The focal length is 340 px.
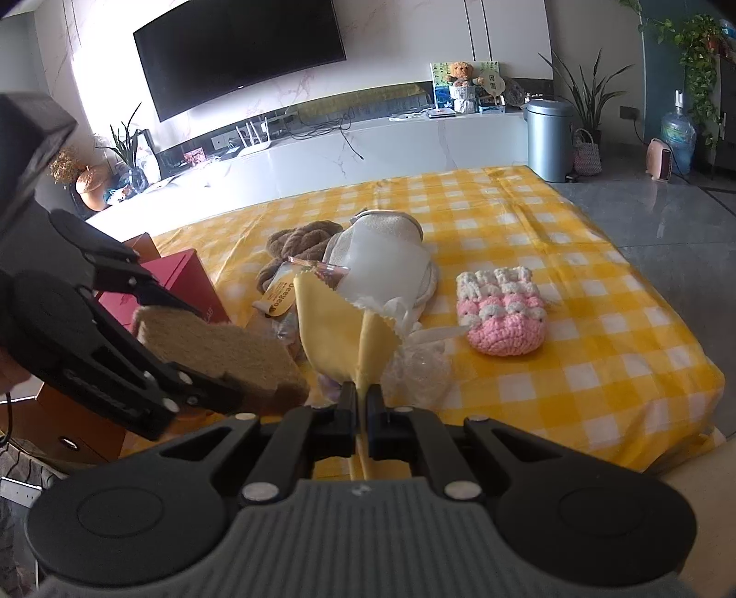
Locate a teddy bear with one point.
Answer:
(462, 74)

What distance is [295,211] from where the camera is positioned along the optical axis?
0.634 m

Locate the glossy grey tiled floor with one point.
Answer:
[653,221]

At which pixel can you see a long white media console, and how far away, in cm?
(368, 152), 162.6 cm

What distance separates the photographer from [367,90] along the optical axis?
63.72 inches

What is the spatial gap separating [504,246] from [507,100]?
1.574 metres

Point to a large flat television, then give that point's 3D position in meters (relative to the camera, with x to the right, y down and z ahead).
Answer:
(239, 51), at (-0.657, -1.363, 1.355)

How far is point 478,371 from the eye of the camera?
0.282 m

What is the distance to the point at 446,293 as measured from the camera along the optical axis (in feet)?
1.210

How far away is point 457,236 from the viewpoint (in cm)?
46.2

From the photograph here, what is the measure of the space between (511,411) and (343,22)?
192.1 cm

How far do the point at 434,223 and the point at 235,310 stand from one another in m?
0.313

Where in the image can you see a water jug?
(677, 138)

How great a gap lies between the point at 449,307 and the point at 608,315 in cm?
17.1

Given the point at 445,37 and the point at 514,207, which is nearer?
the point at 514,207

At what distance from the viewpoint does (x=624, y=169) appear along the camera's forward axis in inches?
57.15

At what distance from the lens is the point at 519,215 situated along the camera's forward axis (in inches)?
18.38

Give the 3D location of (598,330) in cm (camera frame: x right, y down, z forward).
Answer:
(22.6, 2.0, 27.8)

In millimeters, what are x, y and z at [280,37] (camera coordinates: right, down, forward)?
(-428, -1385, 1317)

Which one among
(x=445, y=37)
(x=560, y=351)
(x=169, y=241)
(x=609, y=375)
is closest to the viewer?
(x=609, y=375)

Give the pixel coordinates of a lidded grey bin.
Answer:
(550,138)

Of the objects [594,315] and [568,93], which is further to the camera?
[568,93]

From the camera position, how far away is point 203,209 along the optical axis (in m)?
1.866
